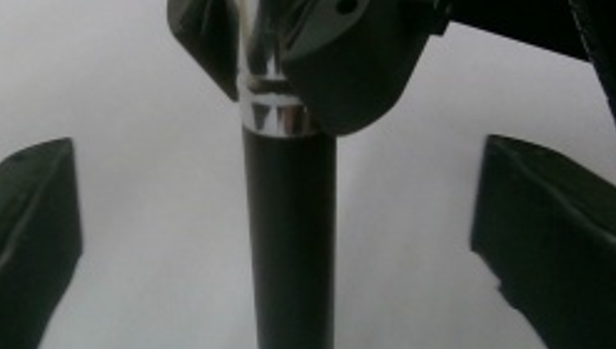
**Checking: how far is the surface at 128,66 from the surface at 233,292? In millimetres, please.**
about 179 mm

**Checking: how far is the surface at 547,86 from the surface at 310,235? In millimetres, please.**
about 380 mm

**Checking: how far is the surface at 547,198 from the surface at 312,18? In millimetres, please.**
about 44 mm

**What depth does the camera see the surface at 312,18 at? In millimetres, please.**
about 78 mm

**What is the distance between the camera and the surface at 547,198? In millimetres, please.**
about 87 mm

